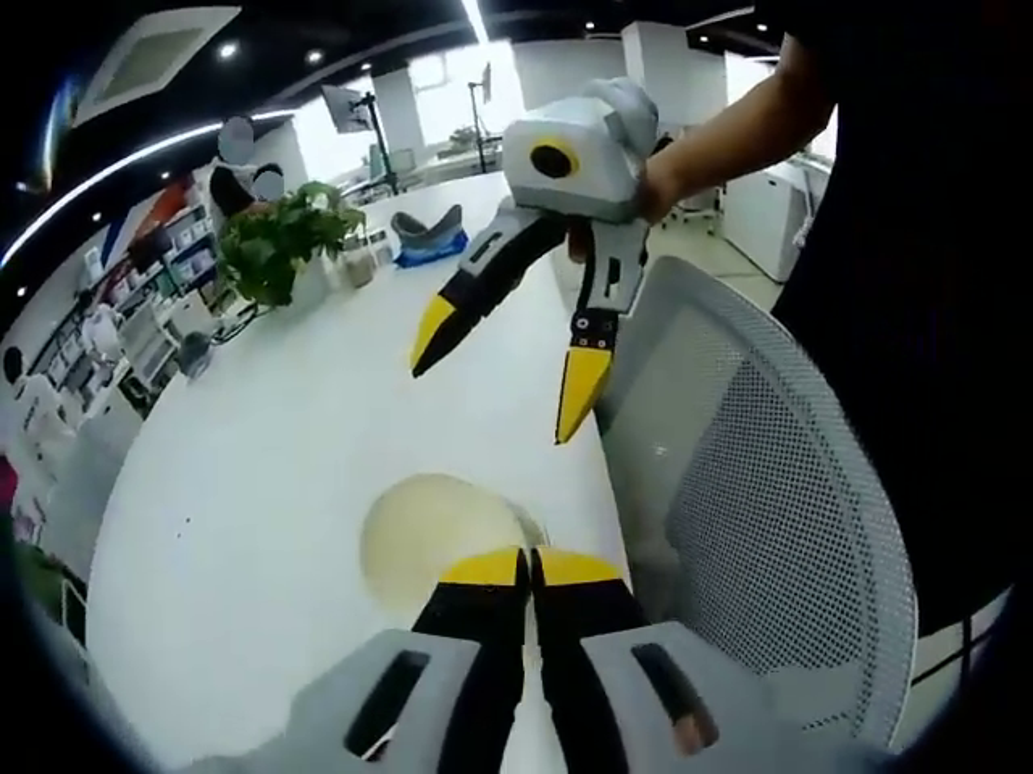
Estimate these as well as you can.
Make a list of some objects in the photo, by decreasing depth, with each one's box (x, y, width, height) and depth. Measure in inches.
white cabinet: [723, 173, 84, 109], 68.4 in
blue and gray object: [391, 205, 77, 63], 27.4 in
green potted plant: [218, 182, 147, 124], 19.4 in

